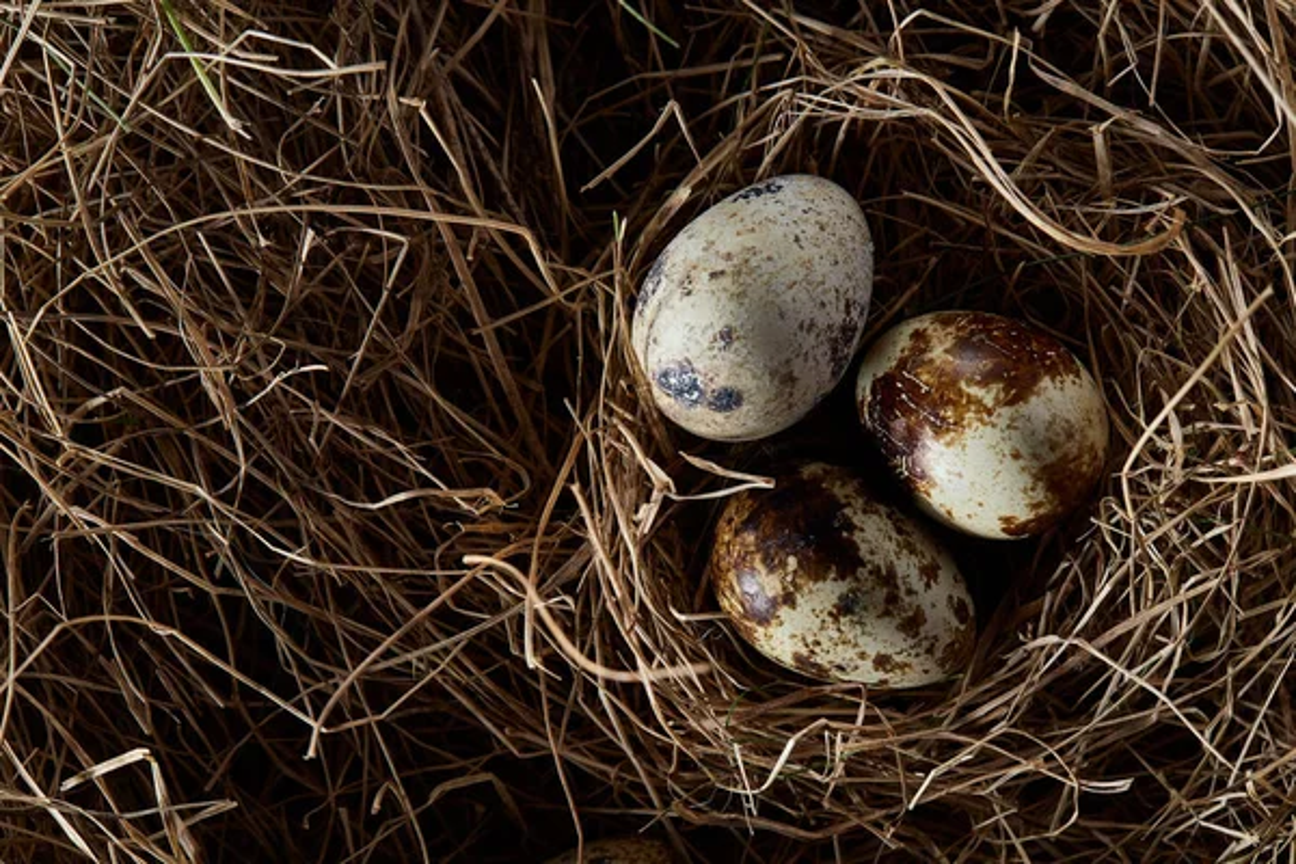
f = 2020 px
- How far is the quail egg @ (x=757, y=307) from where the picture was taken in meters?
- 0.230 m
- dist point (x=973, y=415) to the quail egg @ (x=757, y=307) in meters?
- 0.028 m
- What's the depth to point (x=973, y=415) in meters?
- 0.234 m
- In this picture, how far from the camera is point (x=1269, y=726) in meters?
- 0.251 m
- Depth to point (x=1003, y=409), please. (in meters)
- 0.232 m
